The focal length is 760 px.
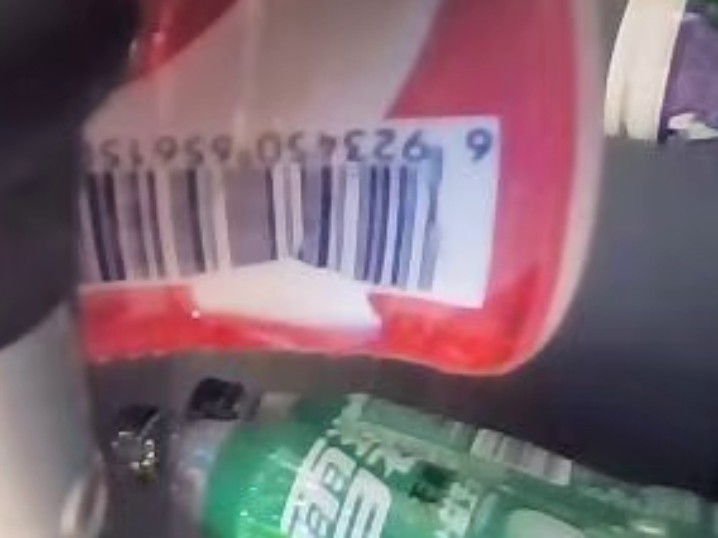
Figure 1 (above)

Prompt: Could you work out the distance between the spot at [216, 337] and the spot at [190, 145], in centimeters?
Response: 2.5 centimeters

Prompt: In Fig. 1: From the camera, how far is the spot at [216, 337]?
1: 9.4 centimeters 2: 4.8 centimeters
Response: 1

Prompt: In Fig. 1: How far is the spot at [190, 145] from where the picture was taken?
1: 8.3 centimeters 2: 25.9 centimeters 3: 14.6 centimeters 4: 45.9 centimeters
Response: 1

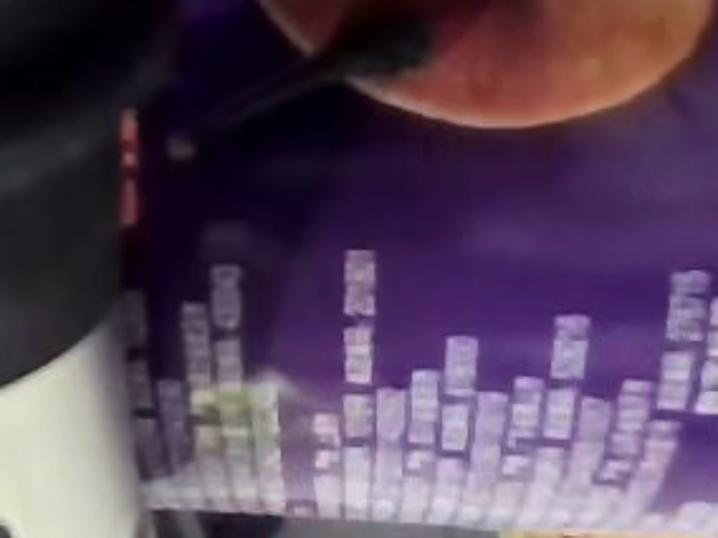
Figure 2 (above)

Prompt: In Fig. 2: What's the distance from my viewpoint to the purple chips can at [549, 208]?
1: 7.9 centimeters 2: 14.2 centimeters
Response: 1

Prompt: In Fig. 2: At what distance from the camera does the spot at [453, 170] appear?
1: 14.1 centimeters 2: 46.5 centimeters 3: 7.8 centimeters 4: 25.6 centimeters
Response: 3

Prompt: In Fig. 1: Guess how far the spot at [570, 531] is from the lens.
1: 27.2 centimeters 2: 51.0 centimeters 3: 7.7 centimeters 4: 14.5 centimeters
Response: 1

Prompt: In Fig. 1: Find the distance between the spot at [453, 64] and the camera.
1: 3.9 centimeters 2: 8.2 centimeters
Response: 2

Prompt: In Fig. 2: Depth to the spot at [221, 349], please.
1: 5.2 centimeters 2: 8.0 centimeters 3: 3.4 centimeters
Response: 2

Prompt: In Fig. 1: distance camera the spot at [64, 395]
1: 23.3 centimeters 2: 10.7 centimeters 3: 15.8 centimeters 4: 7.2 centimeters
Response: 4

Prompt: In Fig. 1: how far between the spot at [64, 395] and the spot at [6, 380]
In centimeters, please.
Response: 0.8 centimeters

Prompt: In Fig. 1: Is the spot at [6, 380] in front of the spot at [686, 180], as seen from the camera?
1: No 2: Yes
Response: 2

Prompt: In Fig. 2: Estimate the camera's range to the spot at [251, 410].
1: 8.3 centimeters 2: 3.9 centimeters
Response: 1

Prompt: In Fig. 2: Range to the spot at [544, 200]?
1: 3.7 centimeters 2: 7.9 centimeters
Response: 2

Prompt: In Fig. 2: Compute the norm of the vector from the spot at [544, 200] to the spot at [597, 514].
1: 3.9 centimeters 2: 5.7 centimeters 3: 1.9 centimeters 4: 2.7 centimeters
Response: 1

